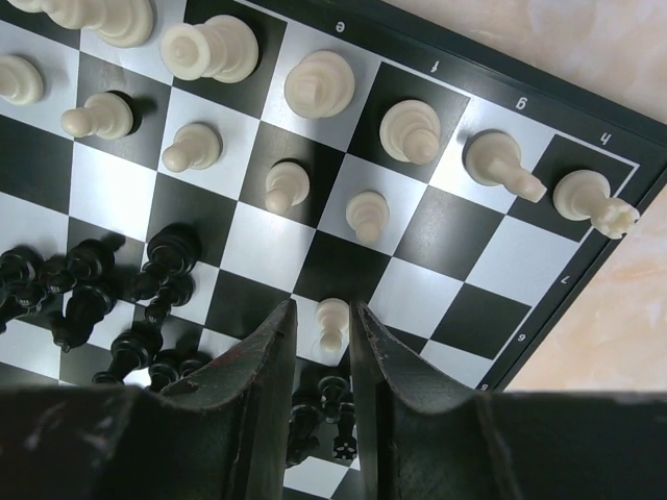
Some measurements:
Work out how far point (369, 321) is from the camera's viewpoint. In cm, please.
Maybe 11.9 centimeters.

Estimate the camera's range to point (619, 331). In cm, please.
Depth: 19.0 centimeters.

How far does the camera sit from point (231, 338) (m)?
The camera is 0.185 meters from point (231, 338).

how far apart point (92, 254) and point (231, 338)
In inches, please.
Approximately 2.6 inches.

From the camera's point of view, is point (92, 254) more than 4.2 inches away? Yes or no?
Yes.

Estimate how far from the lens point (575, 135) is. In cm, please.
About 13.6 centimeters from the camera.

